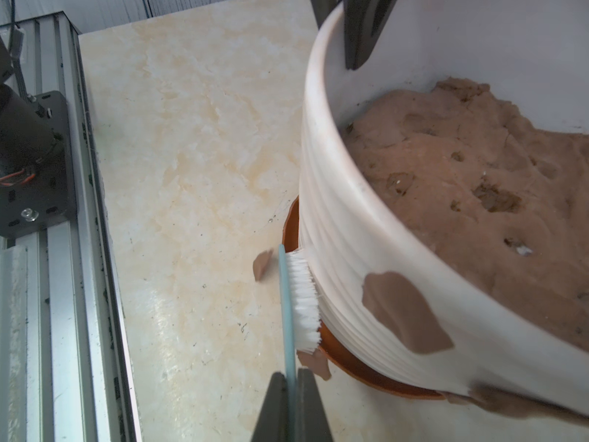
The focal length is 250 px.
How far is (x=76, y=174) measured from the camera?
11.21 inches

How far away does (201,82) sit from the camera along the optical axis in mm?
358

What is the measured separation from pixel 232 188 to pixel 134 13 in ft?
1.418

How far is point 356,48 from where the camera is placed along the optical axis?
0.375ft

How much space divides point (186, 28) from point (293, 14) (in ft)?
0.592

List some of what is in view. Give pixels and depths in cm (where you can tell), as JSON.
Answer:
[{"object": "saucer", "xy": [357, 367]}, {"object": "brush", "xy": [302, 302], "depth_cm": 10.5}]

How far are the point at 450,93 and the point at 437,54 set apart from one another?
0.023 metres

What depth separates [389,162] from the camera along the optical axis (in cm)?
13.6

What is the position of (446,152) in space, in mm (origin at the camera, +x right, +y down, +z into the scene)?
(82, -34, 139)

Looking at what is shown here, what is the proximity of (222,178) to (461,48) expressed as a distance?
0.231 m

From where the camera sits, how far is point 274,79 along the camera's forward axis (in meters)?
0.361

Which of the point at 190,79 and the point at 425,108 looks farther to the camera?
the point at 190,79

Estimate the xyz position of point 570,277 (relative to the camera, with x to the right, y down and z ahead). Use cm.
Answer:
(11.9, 2.3, 11.0)

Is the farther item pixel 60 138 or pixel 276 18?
pixel 276 18

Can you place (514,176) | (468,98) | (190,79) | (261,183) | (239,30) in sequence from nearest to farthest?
(514,176) → (468,98) → (261,183) → (190,79) → (239,30)

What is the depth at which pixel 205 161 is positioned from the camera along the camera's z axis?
296 millimetres

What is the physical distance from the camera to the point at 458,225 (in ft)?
0.391

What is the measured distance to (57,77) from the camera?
1.178ft
